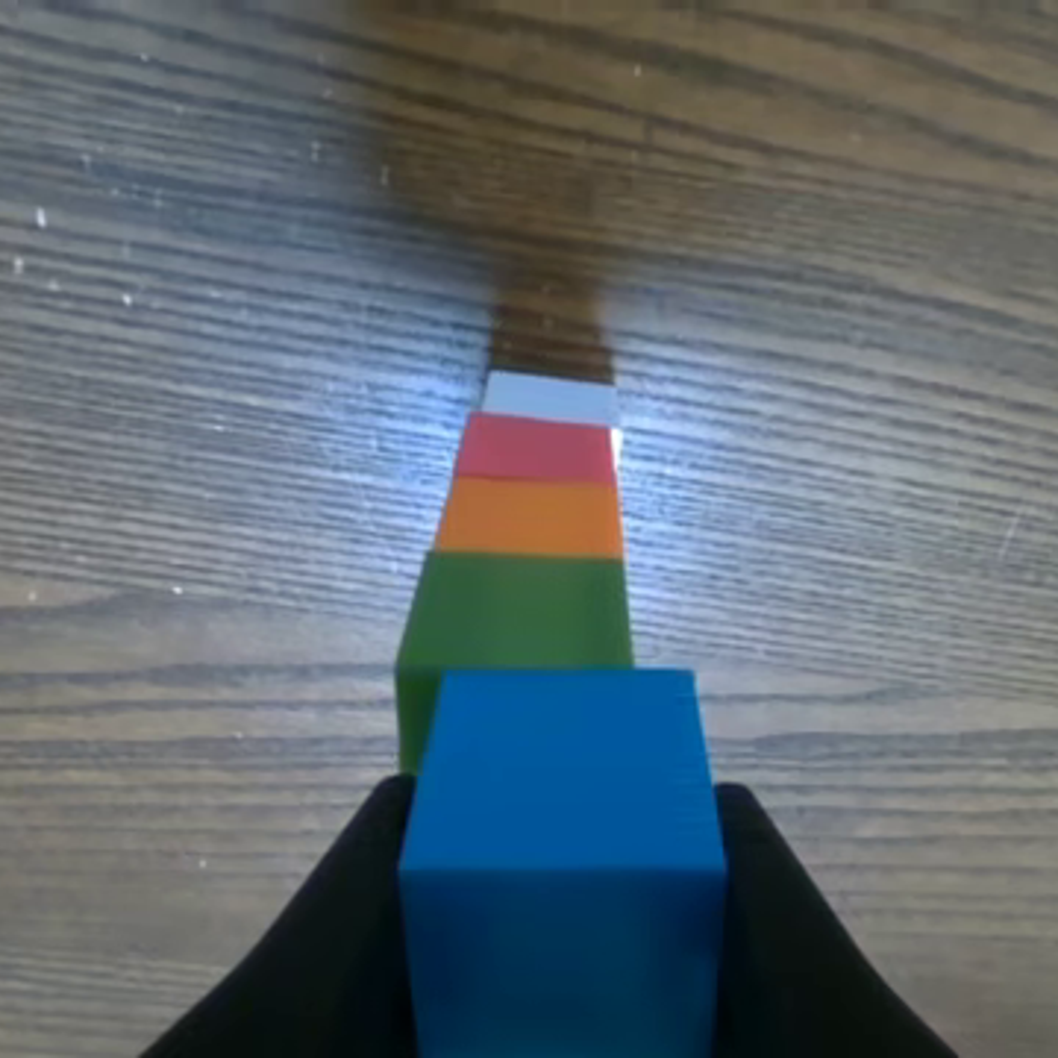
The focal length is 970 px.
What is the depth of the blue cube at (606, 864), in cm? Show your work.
Real span ≈ 2.5 cm
Opposite edges: (401, 864), (724, 864)
Span in pixels = 724 - 401 = 323 px
Depth = focal length × real span / span in pixels = 970 × 2.5 / 323 = 7.5 cm
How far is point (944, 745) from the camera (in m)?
0.239
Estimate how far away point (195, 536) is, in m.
0.210
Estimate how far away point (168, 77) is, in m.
0.170
